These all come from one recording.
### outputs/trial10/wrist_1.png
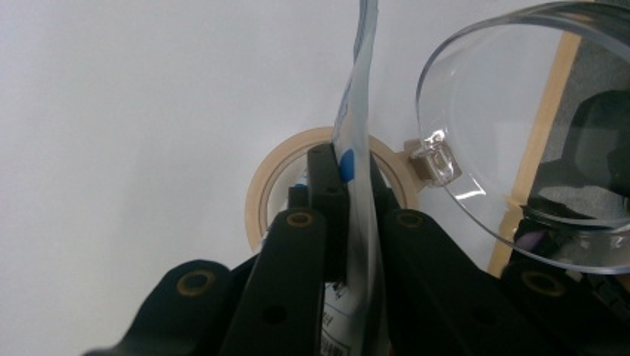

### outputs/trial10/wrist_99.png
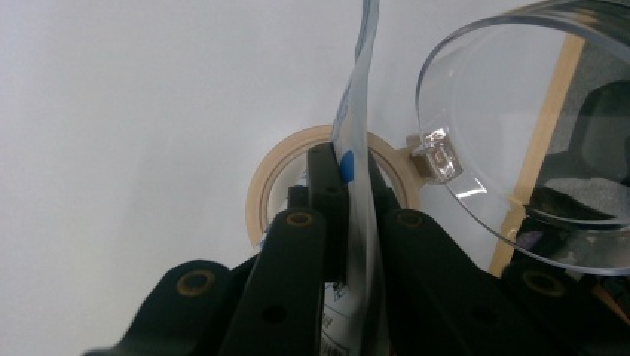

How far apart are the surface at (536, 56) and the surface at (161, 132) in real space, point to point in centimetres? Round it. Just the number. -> 29
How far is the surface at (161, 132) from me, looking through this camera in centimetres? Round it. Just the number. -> 23
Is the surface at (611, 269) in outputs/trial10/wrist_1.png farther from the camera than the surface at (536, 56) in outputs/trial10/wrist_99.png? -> no
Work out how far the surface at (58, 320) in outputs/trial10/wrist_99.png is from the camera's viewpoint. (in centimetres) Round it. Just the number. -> 23
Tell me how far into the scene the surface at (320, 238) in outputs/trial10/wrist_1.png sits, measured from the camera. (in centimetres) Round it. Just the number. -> 7
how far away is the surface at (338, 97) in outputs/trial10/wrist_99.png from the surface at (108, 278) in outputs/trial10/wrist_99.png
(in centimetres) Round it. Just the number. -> 21
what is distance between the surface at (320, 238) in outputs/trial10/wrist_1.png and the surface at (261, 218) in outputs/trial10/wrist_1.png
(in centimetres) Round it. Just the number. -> 8
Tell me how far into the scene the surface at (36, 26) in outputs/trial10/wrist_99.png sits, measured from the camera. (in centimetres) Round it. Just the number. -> 22
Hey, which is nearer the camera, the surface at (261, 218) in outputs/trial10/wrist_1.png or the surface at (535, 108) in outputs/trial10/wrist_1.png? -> surface at (261, 218) in outputs/trial10/wrist_1.png
